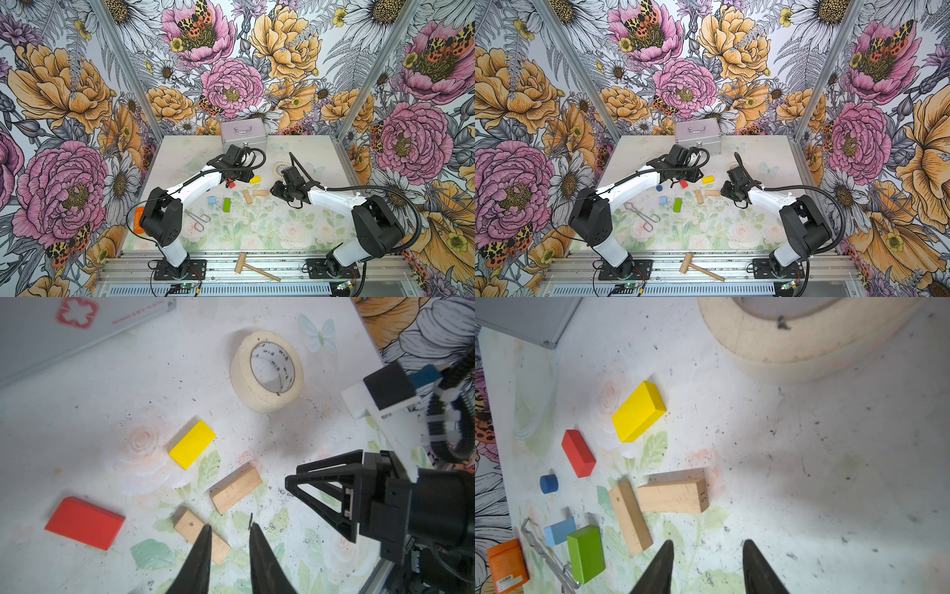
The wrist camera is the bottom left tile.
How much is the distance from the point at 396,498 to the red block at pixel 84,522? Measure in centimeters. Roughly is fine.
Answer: About 28 cm.
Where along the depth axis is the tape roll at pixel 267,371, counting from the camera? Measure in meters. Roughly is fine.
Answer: About 0.30 m.
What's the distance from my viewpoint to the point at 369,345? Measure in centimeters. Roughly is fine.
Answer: About 42 cm.
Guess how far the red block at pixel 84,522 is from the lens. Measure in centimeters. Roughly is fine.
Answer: About 17 cm.
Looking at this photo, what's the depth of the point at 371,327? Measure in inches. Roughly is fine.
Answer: About 19 in.
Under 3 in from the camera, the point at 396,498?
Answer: No.
